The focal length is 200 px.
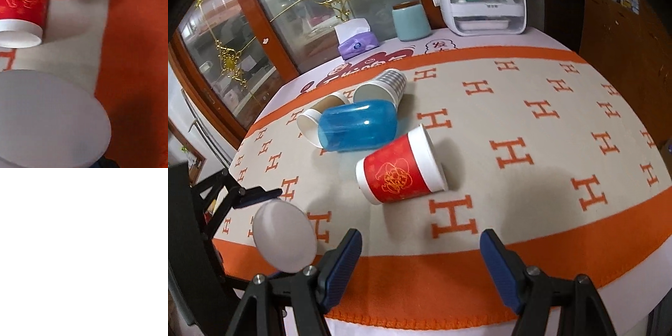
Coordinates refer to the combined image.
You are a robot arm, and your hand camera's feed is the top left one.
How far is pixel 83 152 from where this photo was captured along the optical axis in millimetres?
71

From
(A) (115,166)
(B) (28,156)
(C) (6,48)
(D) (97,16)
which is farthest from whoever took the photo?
(C) (6,48)

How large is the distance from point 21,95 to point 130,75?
3.75 inches

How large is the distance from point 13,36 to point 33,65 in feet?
0.111

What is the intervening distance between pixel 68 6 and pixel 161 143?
0.148 m

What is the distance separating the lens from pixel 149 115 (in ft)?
0.462

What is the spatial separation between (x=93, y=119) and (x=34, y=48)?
121mm

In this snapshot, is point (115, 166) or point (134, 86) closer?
point (115, 166)

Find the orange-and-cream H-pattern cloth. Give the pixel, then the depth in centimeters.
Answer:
(143, 35), 15.6 centimeters

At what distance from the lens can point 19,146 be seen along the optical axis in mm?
61

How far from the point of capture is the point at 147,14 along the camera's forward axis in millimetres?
158

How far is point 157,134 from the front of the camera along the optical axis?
0.136 meters

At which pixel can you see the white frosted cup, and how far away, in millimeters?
[31, 130], 69 millimeters

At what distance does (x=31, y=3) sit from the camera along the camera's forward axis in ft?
0.492

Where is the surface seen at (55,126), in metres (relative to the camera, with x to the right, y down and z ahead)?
(-0.011, 0.017, 0.076)

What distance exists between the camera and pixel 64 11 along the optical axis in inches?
7.29

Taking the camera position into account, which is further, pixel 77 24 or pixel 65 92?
pixel 77 24

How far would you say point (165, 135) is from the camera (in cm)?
13.4

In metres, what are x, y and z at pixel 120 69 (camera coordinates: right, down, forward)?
(0.030, -0.012, 0.156)
